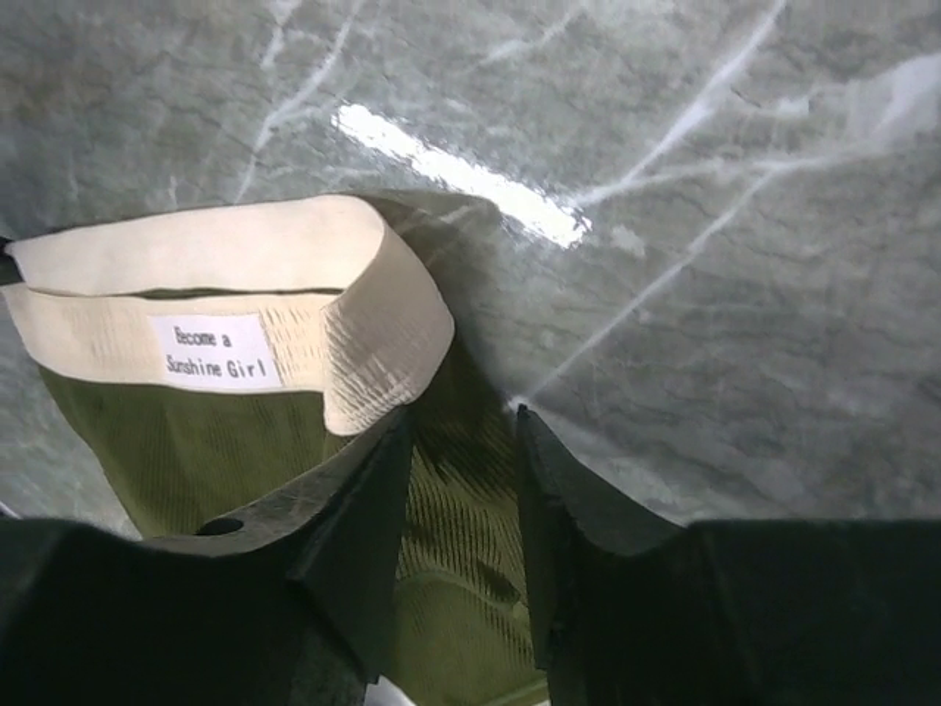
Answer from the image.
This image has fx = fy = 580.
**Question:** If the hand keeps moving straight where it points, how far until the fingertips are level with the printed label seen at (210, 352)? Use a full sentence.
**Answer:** In the gripper's forward direction, the gap from the tips to the printed label seen at (210, 352) measures 53 mm.

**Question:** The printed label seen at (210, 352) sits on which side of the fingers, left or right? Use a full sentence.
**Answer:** To line up with the printed label seen at (210, 352), the gripper must shift left.

